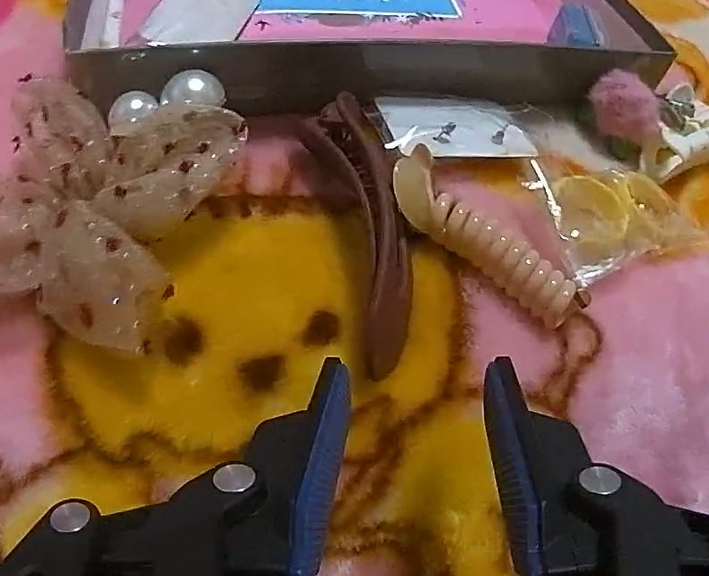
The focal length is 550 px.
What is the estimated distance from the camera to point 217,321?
0.162 meters

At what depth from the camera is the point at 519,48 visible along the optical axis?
0.697ft

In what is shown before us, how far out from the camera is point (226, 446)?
0.476 ft

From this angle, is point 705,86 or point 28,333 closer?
point 28,333

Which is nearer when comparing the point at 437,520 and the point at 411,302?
the point at 437,520

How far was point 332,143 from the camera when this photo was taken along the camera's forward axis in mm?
186

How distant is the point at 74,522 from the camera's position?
0.215 feet

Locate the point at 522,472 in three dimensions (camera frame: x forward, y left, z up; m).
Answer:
(0.083, -0.026, -0.030)

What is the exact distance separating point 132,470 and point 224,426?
0.096 feet

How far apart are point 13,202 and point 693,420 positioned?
24.6 cm

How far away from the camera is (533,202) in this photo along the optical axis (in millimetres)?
210

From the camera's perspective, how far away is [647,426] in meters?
0.172

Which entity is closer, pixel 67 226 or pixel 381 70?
pixel 67 226

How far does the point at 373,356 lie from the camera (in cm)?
16.0

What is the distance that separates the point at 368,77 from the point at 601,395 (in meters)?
0.149

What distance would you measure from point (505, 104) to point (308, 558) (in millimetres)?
228

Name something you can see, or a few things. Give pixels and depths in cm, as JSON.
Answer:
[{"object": "cream clip", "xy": [505, 248], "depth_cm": 17.4}, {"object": "pink blanket", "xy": [683, 390], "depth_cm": 18.0}, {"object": "grey box", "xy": [362, 69], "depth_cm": 20.4}, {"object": "brown clip", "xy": [380, 248], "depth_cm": 16.6}, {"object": "bow", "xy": [94, 212], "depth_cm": 14.4}]

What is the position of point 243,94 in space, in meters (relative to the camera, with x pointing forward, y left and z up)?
(0.200, 0.044, 0.073)
